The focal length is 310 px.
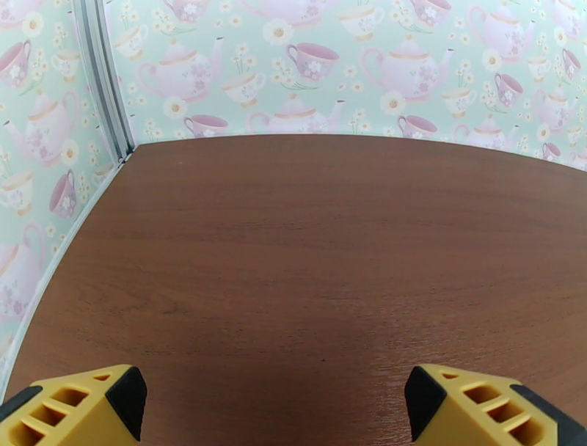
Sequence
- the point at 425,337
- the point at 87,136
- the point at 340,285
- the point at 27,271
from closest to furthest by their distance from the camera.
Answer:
the point at 425,337
the point at 340,285
the point at 27,271
the point at 87,136

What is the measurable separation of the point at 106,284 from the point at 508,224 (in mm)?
400

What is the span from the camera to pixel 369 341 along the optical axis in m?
0.190

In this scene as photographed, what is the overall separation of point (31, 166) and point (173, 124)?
23.0 centimetres

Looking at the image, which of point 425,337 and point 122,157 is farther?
point 122,157

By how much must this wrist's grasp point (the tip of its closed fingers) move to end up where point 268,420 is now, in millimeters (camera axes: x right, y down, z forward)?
(-9, 61, 65)

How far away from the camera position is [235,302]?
8.60 inches

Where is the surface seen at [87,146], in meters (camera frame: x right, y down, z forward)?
(-0.274, -0.123, 0.364)

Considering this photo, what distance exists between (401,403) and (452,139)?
16.29 inches

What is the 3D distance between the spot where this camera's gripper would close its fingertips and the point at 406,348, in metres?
0.127

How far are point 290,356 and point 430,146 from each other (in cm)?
34.1

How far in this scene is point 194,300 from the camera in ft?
0.725

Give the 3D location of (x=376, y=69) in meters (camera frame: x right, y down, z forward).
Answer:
(0.131, -0.221, 0.360)

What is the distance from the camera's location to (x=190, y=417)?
15.6 cm

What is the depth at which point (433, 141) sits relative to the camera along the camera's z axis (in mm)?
387

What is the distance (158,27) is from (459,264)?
1.479 feet

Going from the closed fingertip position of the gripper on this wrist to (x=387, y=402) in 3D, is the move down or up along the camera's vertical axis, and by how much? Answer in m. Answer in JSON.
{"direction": "down", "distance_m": 0.055}

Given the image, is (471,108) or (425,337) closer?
(425,337)

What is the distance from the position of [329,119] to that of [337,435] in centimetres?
39.1

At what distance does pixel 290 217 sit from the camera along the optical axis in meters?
0.282

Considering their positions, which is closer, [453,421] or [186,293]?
[453,421]

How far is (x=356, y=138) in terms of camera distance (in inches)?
15.42

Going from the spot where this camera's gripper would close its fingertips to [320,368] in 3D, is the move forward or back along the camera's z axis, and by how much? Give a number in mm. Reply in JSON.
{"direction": "forward", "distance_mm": 89}

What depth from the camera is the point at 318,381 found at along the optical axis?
0.567ft

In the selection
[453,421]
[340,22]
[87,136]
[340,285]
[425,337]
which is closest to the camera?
[453,421]

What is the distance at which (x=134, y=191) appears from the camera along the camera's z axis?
1.077 feet

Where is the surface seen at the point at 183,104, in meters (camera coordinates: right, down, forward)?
(-0.141, -0.187, 0.409)
